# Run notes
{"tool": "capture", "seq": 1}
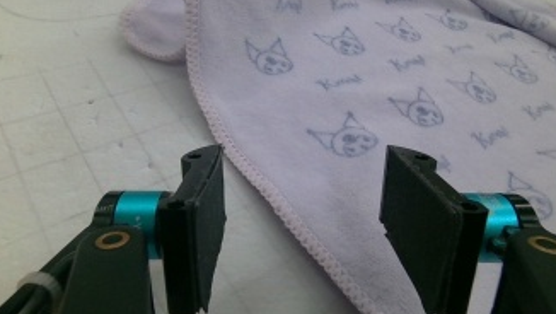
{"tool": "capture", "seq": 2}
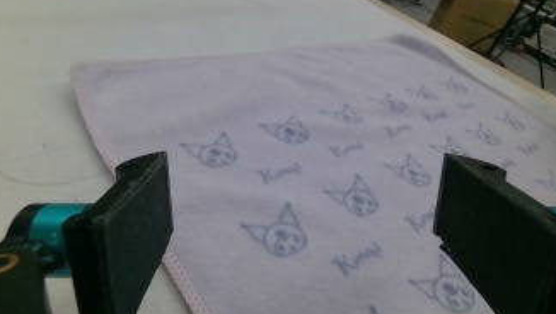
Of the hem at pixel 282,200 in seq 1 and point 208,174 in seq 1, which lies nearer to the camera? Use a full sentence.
In the comparison between the hem at pixel 282,200 in seq 1 and point 208,174 in seq 1, the closer to the camera is point 208,174 in seq 1.
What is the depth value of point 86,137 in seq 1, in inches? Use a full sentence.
Looking through the camera, point 86,137 in seq 1 is about 5.3 inches away.
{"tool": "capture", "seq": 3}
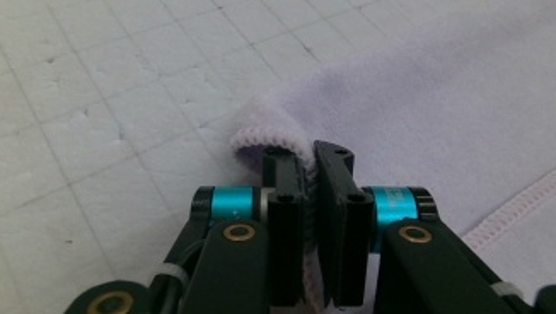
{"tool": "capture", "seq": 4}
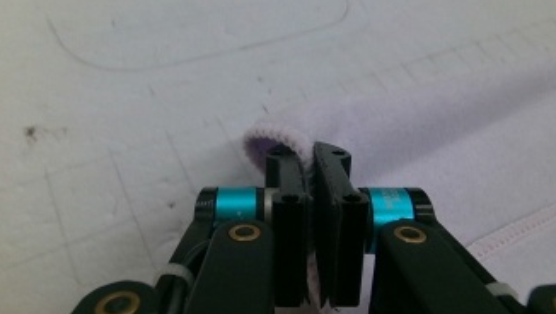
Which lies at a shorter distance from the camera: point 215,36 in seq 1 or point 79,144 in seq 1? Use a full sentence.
Between point 79,144 in seq 1 and point 215,36 in seq 1, the nearer to the camera turns out to be point 79,144 in seq 1.
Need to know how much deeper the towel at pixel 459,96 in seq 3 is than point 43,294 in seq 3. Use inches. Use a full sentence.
Behind point 43,294 in seq 3, at a greater camera distance, sits the towel at pixel 459,96 in seq 3, by 2.8 inches.
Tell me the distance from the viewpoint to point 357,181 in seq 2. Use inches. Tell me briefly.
Point 357,181 in seq 2 is at a depth of 8.6 inches.
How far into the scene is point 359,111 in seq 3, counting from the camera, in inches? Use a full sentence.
The distance from the camera to point 359,111 in seq 3 is 5.3 inches.
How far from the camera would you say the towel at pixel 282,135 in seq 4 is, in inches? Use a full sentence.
Relative to the camera, the towel at pixel 282,135 in seq 4 sits at a depth of 4.1 inches.
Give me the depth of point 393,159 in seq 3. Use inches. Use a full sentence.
Along the camera's viewing axis, point 393,159 in seq 3 is 5.0 inches out.
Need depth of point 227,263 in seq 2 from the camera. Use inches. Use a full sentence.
Along the camera's viewing axis, point 227,263 in seq 2 is 6.1 inches out.
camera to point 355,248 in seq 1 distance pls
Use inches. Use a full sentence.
From where the picture was taken, point 355,248 in seq 1 is about 4.5 inches away.
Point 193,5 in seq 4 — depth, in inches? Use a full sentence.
Point 193,5 in seq 4 appears at a camera distance of 6.7 inches.
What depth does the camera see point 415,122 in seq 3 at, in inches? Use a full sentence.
In camera coordinates, point 415,122 in seq 3 has a depth of 5.6 inches.
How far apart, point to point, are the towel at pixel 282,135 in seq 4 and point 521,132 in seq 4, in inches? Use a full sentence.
The actual distance between the towel at pixel 282,135 in seq 4 and point 521,132 in seq 4 is close to 5.3 inches.
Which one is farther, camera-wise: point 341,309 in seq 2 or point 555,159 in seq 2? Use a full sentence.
Depth comparison of point 341,309 in seq 2 and point 555,159 in seq 2: the farther is point 555,159 in seq 2.
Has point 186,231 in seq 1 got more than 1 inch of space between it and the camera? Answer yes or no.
Yes.
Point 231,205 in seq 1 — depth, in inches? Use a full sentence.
From where the picture was taken, point 231,205 in seq 1 is about 5.2 inches away.
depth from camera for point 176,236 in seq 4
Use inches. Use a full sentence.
The photo places point 176,236 in seq 4 at a depth of 4.4 inches.
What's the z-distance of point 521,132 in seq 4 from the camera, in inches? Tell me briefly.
Point 521,132 in seq 4 is at a depth of 7.0 inches.
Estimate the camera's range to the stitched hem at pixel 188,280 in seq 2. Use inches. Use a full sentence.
The stitched hem at pixel 188,280 in seq 2 lies at roughly 5.7 inches from the camera.
